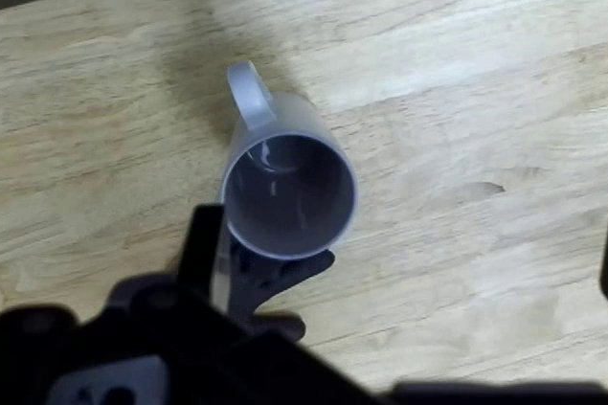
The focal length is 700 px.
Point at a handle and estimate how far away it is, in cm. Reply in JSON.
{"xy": [253, 100], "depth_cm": 42.7}
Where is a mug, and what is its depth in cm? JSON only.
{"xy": [287, 181], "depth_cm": 54.4}
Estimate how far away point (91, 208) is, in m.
0.557
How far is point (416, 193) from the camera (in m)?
0.569
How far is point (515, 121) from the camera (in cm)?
55.3
